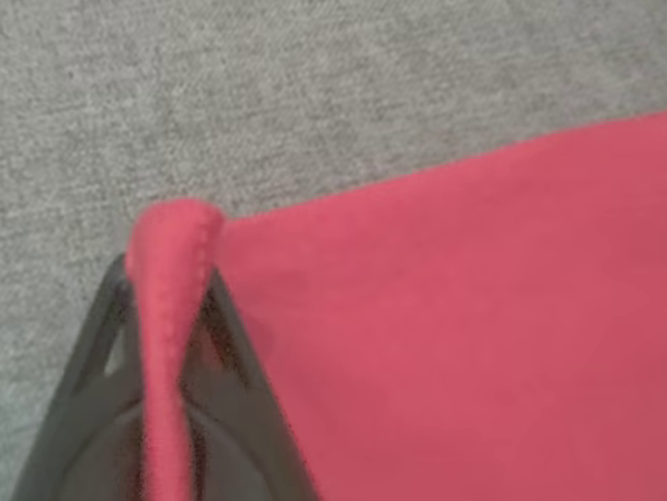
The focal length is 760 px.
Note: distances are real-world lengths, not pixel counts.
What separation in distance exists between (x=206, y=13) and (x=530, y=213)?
6.5 cm

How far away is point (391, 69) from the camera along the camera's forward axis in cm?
13.6

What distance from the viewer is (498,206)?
131 millimetres

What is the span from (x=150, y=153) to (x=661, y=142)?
86mm

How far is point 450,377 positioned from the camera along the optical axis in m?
0.120

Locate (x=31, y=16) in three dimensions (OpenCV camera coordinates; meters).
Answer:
(-0.053, -0.042, 0.126)

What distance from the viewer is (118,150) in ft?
0.392

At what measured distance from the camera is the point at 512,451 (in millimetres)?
117

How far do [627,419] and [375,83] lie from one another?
6.5 cm

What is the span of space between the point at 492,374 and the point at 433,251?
20mm

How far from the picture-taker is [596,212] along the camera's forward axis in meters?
0.134

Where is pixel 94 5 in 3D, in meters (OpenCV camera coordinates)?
(-0.042, -0.044, 0.129)

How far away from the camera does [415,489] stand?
112 millimetres

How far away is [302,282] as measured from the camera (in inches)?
4.69

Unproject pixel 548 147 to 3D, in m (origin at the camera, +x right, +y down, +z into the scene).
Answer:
(0.035, -0.017, 0.137)

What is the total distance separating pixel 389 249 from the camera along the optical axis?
12.5 centimetres
